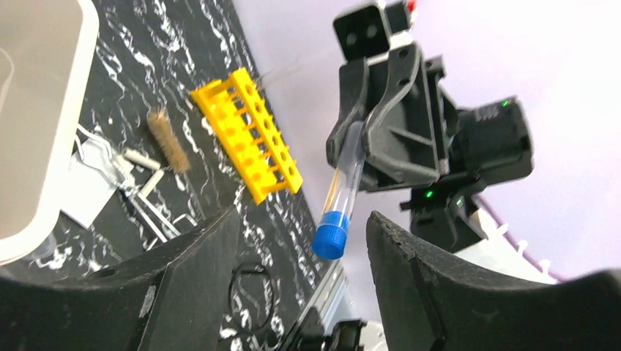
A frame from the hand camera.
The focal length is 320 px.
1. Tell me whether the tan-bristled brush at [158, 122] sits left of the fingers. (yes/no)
Yes
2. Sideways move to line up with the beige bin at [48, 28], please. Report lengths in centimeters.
Close to 20.1 centimeters to the left.
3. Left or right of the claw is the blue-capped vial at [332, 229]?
The blue-capped vial at [332, 229]? right.
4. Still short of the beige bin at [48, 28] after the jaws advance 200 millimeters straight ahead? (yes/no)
No
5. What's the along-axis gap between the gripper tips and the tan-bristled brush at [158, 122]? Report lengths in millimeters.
Looks like 251 millimeters.
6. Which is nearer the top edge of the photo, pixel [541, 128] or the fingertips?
Pixel [541, 128] is closer to the top edge than the fingertips.
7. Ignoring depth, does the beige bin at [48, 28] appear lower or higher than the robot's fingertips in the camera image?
The beige bin at [48, 28] is higher in the camera image.
